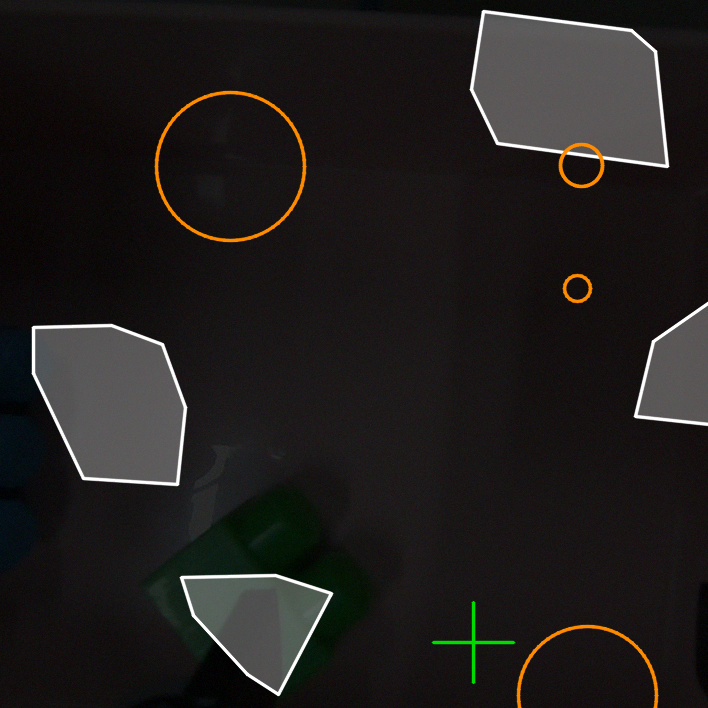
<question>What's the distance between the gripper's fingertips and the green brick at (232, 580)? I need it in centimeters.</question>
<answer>roughly 11.7 cm</answer>
